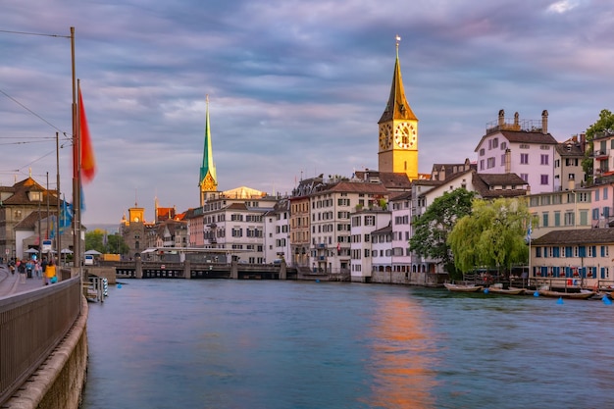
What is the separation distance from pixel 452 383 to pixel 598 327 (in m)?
23.0

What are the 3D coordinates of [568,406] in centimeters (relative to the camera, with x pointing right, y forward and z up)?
(786, 2689, -607)

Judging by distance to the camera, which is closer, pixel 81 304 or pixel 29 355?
pixel 29 355

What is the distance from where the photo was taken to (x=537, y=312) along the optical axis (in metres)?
62.0

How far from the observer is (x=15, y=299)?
42.7 ft

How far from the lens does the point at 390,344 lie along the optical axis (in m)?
42.5

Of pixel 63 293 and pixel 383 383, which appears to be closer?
pixel 63 293

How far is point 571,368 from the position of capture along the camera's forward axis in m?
34.4

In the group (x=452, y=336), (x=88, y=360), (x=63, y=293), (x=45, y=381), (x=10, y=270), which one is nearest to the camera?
(x=45, y=381)

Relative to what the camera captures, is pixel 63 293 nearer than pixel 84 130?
Yes

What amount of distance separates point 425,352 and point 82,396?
57.2 ft

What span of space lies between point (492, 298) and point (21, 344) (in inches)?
2727

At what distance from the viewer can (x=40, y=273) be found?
7312 cm

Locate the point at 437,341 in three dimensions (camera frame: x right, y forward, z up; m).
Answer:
(6.40, 43.72, -6.71)

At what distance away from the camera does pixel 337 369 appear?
34.0 m

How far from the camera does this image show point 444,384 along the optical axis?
30.3 meters

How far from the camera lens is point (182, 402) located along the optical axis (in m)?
26.5

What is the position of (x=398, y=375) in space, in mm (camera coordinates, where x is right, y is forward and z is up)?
(3309, 32281, -6158)

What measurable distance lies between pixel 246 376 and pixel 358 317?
2735cm

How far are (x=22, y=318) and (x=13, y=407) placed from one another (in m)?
3.22

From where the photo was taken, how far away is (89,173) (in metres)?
31.1

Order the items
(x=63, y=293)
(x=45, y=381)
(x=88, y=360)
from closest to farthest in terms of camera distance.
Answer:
(x=45, y=381), (x=63, y=293), (x=88, y=360)

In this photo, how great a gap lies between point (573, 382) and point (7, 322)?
77.3 feet
